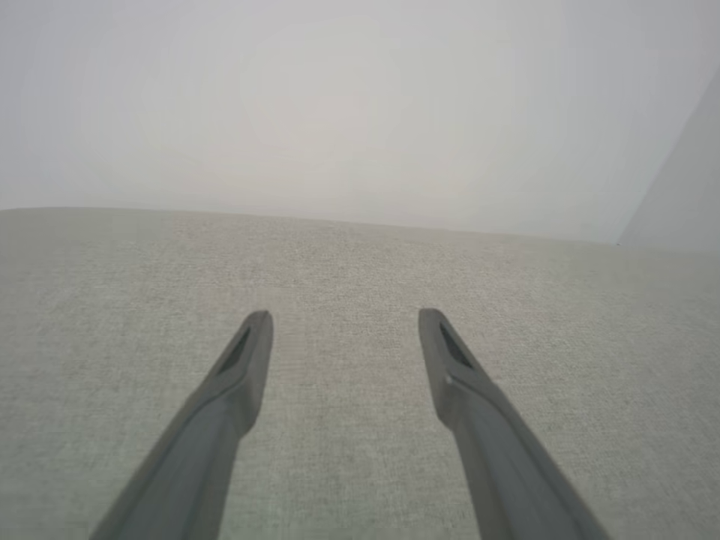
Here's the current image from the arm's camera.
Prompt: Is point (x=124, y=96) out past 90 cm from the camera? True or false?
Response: False.

